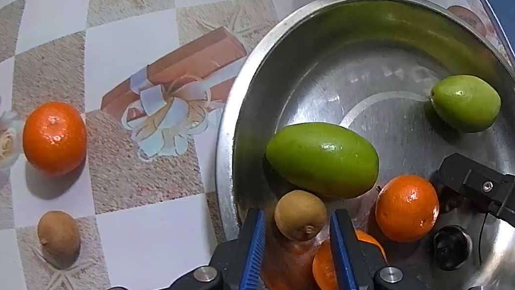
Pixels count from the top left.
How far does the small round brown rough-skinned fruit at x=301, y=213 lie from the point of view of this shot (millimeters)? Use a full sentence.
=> From the lens, the small round brown rough-skinned fruit at x=301, y=213 is about 137 millimeters away.
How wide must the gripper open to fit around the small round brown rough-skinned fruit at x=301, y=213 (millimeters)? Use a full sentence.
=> The small round brown rough-skinned fruit at x=301, y=213 is approximately 24 millimeters in width.
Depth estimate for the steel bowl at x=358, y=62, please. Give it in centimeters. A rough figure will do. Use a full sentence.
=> From the lens, the steel bowl at x=358, y=62 is about 20 centimeters away.
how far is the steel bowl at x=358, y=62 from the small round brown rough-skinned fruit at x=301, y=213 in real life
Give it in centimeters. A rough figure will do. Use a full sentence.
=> The straight-line distance between the small round brown rough-skinned fruit at x=301, y=213 and the steel bowl at x=358, y=62 is 11 centimeters.
